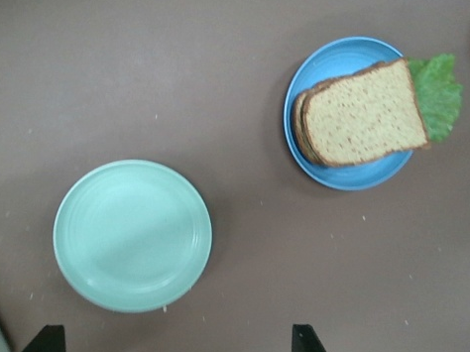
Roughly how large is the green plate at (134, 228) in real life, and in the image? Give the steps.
True size ~ 19.8 cm
Edge pixels: (54, 235), (211, 235)
Apparent size = 211 - 54 = 157 px
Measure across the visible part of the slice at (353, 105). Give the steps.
True size ~ 10.8 cm
Edge pixels: (345, 76), (369, 160)
Apparent size = sqrt((369 - 345)**2 + (160 - 76)**2) = 87 px
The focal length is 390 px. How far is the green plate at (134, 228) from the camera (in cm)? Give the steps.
Depth = focal length * true size / apparent size = 390 * 19.8 / 157 = 49.2 cm
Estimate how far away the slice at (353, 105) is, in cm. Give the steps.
Depth = focal length * true size / apparent size = 390 * 10.8 / 87 = 48.4 cm
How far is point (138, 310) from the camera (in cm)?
50.3
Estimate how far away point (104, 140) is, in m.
0.48
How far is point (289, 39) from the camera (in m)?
0.50
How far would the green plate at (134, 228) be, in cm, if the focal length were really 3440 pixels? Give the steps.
Depth = focal length * true size / apparent size = 3440 * 19.8 / 157 = 433.8 cm
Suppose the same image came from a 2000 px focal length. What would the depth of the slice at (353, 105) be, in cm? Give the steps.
Depth = focal length * true size / apparent size = 2000 * 10.8 / 87 = 248.3 cm
